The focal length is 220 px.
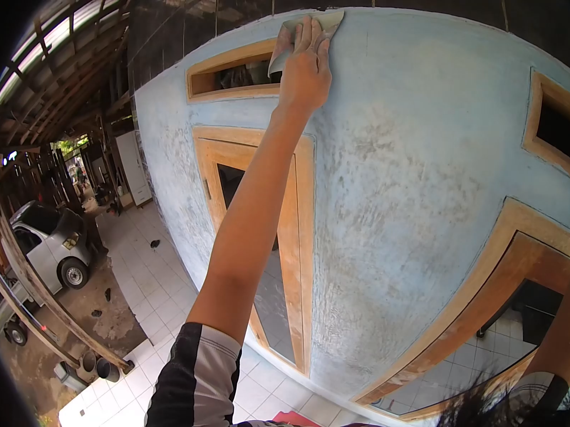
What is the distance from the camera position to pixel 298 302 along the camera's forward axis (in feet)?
2.351

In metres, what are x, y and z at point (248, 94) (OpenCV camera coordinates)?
(-0.086, -0.262, 0.430)

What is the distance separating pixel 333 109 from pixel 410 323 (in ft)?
1.630

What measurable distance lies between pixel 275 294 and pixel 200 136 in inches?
25.44

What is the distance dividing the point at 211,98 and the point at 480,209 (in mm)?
648

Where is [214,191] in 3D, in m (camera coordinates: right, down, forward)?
(-0.243, -0.076, 0.722)

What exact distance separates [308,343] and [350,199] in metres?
0.779

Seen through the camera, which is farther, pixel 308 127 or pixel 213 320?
pixel 308 127

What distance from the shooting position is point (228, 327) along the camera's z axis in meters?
0.228

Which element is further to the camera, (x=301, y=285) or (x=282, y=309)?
(x=282, y=309)

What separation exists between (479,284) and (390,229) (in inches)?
8.39

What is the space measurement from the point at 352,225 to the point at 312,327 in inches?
21.23

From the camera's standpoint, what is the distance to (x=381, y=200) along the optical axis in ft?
1.126

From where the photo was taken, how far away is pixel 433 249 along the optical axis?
308 mm

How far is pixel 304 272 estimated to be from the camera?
23.85 inches

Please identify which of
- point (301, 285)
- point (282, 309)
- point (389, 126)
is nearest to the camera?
point (389, 126)

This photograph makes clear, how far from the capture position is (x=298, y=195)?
47.6 centimetres

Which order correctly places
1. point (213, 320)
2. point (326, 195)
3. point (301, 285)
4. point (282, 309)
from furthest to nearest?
point (282, 309)
point (301, 285)
point (326, 195)
point (213, 320)

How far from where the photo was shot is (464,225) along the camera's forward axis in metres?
0.253

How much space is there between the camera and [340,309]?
0.570 m

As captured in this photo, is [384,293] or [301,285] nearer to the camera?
[384,293]

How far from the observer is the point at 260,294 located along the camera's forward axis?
952mm

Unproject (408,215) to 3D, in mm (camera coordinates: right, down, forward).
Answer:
(201, 2, 319)
